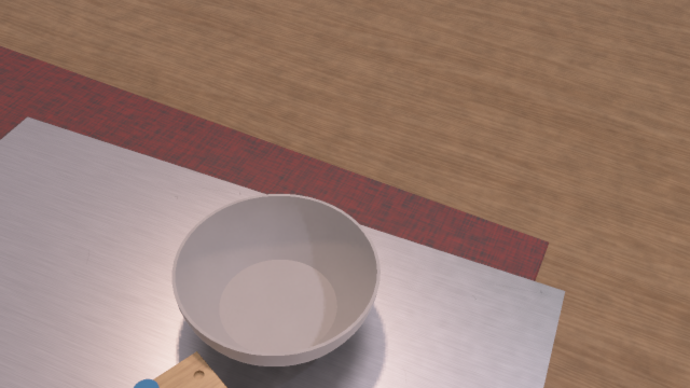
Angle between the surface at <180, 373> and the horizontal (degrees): 0
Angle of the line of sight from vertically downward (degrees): 45
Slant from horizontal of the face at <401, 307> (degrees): 0
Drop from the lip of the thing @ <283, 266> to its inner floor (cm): 6
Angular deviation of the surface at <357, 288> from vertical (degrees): 39
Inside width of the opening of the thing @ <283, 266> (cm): 18
